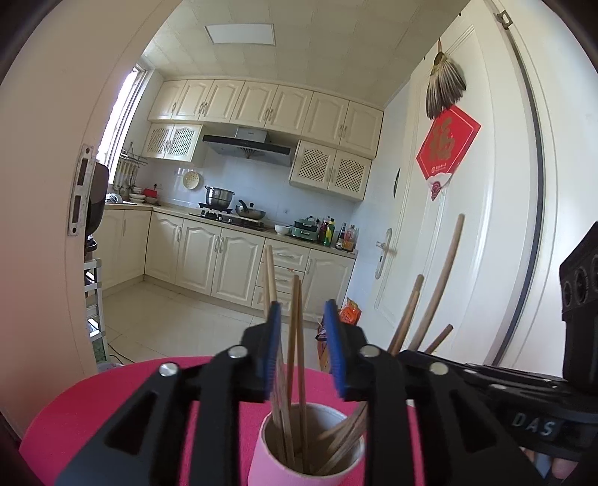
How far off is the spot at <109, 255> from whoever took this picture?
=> Approximately 139.1 cm
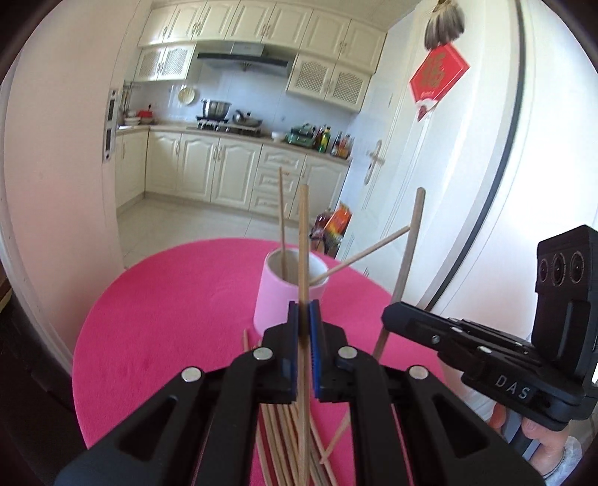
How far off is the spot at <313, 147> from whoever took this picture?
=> Approximately 209.7 cm
